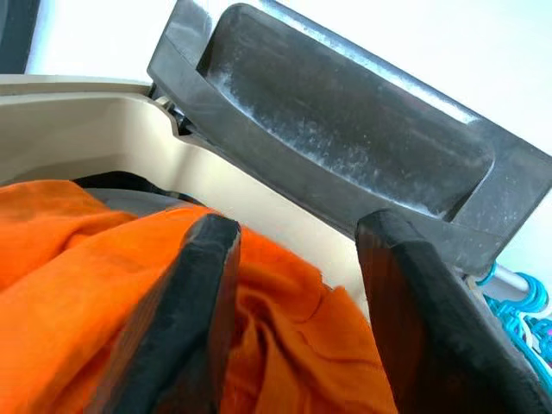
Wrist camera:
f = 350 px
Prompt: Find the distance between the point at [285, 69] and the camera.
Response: 389 mm

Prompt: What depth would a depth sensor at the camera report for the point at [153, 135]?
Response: 408 mm

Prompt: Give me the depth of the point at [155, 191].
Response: 438 mm

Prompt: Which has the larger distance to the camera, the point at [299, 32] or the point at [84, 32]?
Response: the point at [84, 32]

